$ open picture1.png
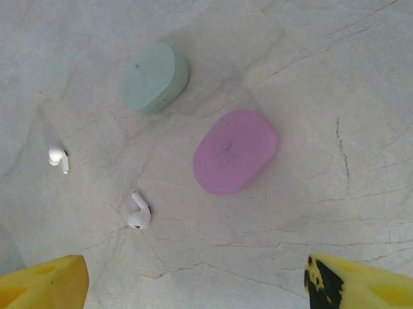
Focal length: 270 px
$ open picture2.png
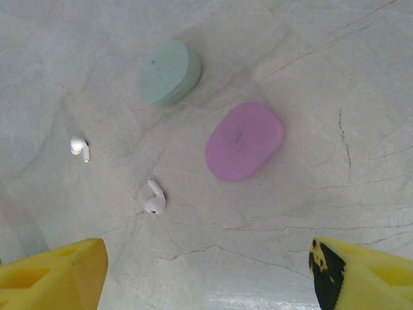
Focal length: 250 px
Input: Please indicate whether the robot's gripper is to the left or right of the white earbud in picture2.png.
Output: right
